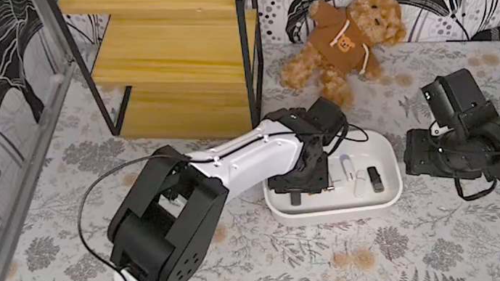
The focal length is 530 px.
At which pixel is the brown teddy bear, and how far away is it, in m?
(342, 45), 1.125 m
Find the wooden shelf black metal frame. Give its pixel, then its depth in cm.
(180, 9), 81.2 cm
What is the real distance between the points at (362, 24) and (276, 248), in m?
0.490
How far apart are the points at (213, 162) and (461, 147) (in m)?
0.293
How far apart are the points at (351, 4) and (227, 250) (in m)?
0.576
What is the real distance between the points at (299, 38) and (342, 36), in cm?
16.6
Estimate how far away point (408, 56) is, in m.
1.225
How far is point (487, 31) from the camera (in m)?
1.239
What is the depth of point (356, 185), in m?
1.000
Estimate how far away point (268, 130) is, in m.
0.692
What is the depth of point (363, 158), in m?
1.013
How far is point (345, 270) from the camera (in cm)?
90.1
